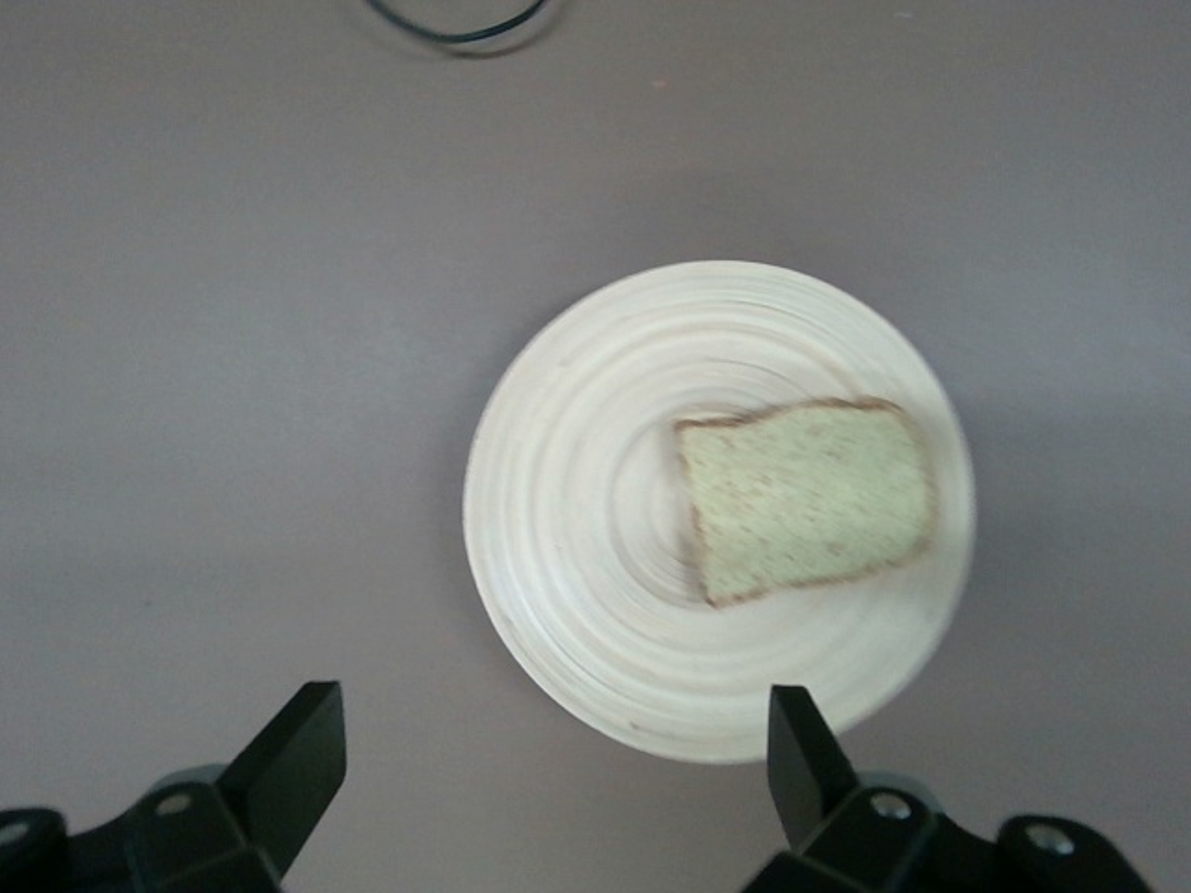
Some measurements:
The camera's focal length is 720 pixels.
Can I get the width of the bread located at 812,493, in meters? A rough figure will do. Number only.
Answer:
0.14
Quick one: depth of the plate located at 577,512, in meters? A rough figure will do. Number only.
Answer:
0.46
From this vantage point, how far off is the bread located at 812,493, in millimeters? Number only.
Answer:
430
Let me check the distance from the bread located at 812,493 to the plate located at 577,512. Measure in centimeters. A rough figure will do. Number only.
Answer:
14
